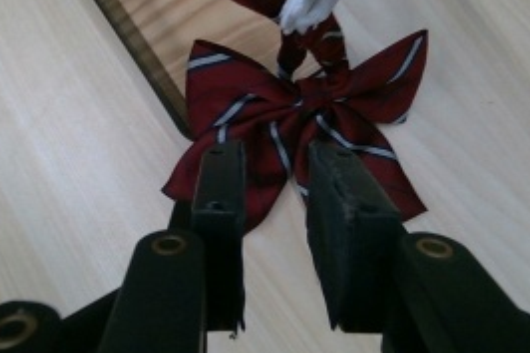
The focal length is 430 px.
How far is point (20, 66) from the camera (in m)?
0.284
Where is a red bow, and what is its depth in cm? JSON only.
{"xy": [260, 108], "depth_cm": 22.4}
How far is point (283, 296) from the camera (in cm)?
25.7
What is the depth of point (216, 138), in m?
0.228
